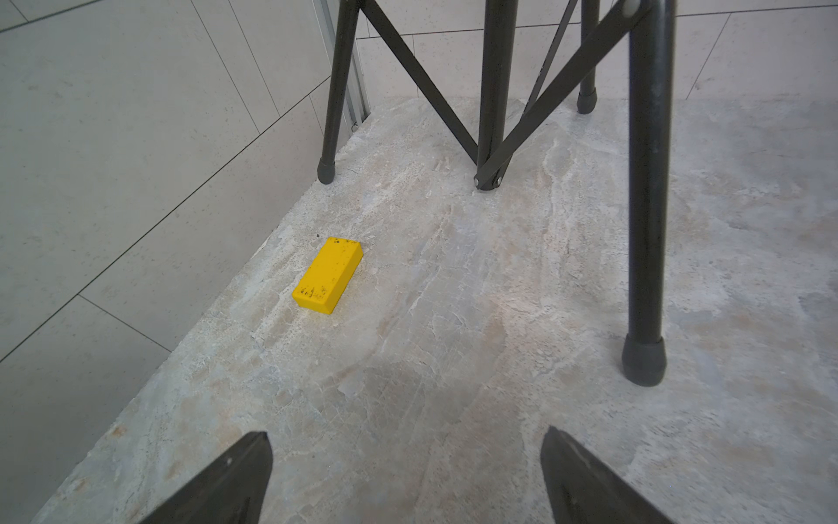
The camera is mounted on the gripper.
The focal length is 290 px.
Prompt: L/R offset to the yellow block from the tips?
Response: left: 6.0 centimeters

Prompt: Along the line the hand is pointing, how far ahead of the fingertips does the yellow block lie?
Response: 13.8 centimeters

